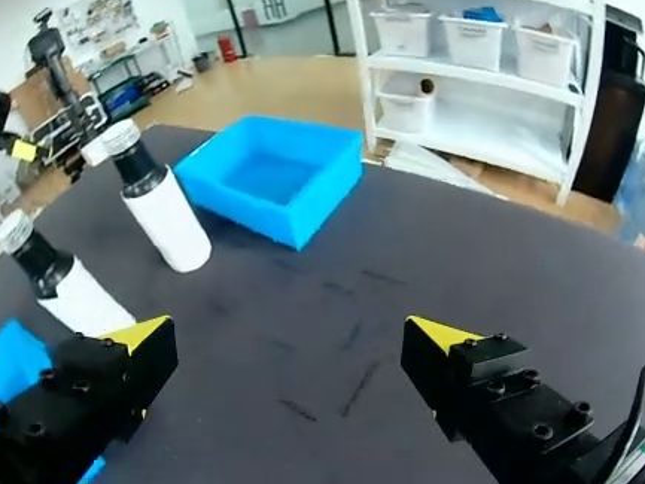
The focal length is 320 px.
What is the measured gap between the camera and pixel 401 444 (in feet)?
0.717

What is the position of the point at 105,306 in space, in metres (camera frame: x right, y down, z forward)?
(-0.222, 0.072, 0.266)

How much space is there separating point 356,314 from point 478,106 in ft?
5.691

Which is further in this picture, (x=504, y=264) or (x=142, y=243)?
(x=142, y=243)

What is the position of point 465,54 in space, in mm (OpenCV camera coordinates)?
(624, -774, 1062)

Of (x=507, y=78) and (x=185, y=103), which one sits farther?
(x=185, y=103)

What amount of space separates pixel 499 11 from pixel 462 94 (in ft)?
1.860

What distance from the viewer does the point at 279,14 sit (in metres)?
3.136

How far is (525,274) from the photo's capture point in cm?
30.0

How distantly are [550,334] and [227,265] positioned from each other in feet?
1.240

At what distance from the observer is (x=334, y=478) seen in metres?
0.205

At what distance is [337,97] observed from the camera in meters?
2.418

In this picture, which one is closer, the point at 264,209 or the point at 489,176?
the point at 264,209

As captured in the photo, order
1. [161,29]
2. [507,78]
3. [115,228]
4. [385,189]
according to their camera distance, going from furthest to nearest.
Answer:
[161,29], [507,78], [115,228], [385,189]

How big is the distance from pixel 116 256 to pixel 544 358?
571 mm

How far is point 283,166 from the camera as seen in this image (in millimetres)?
495

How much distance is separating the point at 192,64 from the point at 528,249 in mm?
5194

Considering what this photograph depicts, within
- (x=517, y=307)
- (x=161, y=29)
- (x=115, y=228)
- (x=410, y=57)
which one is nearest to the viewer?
(x=517, y=307)

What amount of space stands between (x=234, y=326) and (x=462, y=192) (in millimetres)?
332

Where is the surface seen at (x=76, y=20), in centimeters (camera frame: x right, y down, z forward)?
(-314.9, -279.2, 232.8)

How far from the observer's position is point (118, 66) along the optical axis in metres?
2.991

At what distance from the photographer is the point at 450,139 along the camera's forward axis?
4.732 ft

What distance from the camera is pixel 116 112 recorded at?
3.027m
